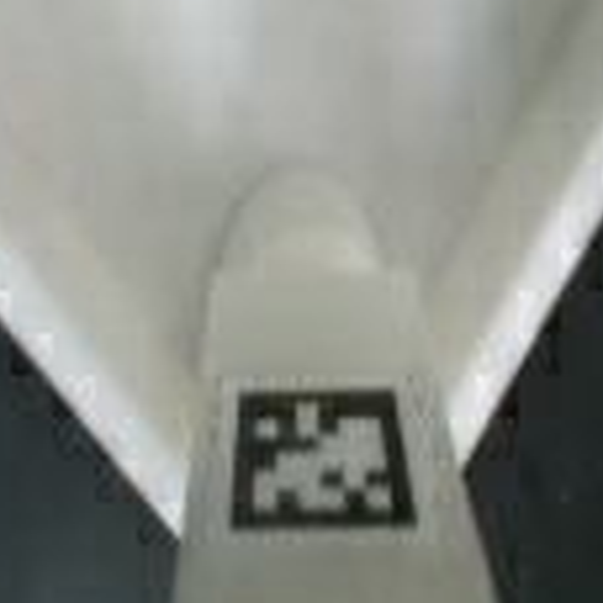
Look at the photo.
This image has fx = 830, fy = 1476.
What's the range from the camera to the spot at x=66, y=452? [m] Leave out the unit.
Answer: 0.168
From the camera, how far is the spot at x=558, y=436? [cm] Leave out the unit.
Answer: 17.9
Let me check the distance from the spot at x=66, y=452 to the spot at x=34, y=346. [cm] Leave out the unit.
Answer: 3.1
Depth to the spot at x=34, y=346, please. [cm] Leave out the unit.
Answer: 14.0
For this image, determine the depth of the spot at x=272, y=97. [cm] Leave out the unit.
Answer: 15.7
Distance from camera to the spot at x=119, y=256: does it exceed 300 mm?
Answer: No
